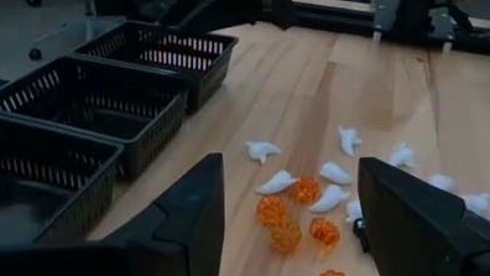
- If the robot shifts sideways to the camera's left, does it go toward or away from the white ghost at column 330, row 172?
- away from
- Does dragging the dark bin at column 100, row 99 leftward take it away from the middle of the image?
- yes
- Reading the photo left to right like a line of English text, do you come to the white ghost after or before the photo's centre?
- after
